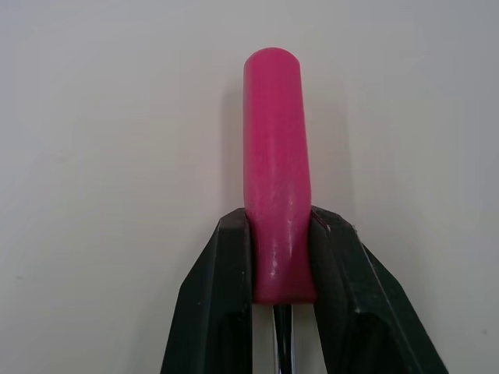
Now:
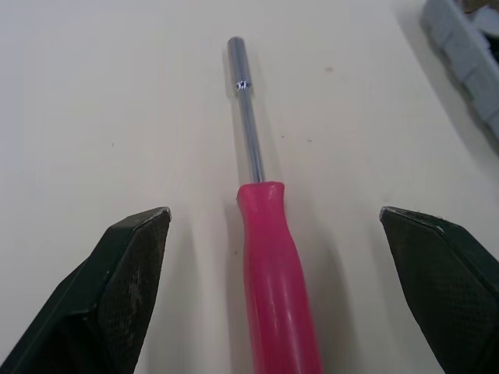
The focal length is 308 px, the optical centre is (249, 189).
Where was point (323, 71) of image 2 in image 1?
out of view
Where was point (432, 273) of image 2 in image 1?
on the gripper
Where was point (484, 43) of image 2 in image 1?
out of view
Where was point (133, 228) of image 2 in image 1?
on the gripper
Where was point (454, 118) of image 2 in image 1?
out of view
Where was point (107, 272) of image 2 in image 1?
on the gripper
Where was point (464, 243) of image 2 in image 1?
on the gripper
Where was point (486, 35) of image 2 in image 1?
out of view
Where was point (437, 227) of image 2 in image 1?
on the gripper
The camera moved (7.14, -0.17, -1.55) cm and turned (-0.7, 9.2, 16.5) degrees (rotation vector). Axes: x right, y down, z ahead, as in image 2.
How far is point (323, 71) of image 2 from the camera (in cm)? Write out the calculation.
Same point in image 1: out of view, so can't triangulate
Estimated depth ≈ 16.3 cm
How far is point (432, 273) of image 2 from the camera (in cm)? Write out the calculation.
Same point in image 1: it moves with the camera, so can't triangulate
Estimated depth ≈ 7.4 cm
